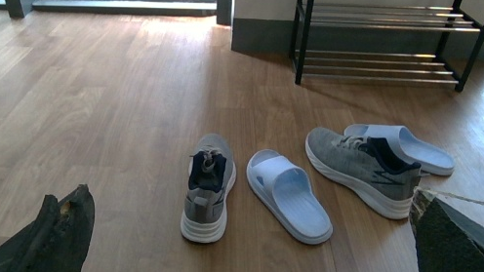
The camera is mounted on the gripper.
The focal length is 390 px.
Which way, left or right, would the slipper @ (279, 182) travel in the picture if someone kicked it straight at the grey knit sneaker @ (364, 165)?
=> Right
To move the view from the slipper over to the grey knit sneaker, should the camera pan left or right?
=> Right
